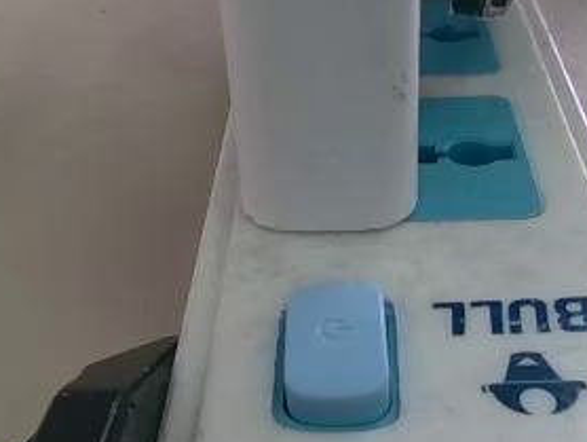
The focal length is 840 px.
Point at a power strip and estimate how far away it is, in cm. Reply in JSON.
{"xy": [444, 426], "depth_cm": 8.4}
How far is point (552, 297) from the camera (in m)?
0.10
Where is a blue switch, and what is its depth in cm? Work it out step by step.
Pixel: (336, 354)
Opposite edges: (277, 356), (393, 356)
Apparent size = 393 − 277 = 116 px
Physical size ≈ 1.2 cm
Depth = focal length × physical size / apparent size = 840 × 1.2 / 116 = 8.7 cm
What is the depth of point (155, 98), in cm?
19.9
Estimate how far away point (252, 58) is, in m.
0.10
